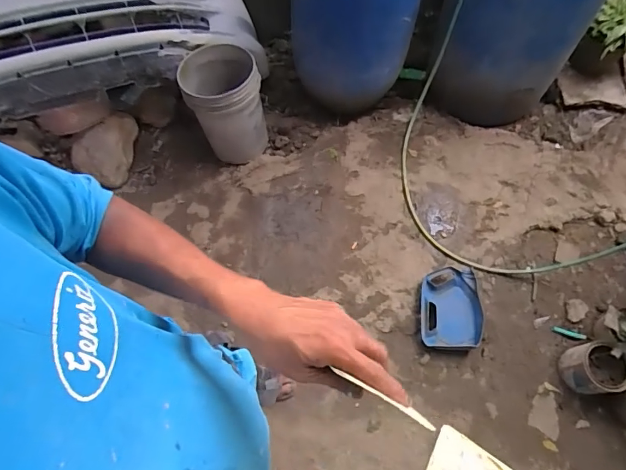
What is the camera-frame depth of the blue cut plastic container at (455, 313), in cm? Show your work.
Edges: (451, 266), (451, 350)
Actual span across the line of sight ~ 30.5 cm
Span in the image = 350 - 266 = 84 px
Focal length ~ 420 px
Distance = focal length * actual span / span in the image = 420 * 30.5 / 84 = 152.5 cm
